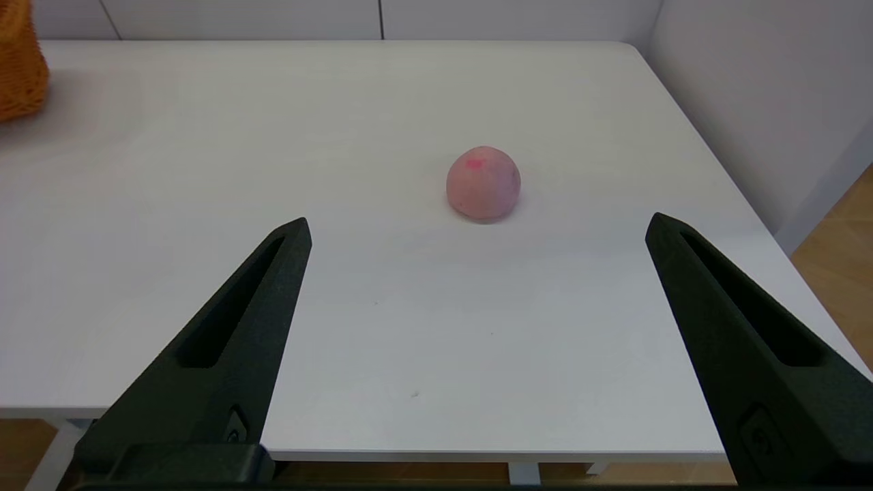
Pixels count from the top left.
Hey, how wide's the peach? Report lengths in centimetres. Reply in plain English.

The span of the peach from edge to edge is 6.2 cm.

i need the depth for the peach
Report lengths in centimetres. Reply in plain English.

Measured from the camera, the peach is 35.7 cm away.

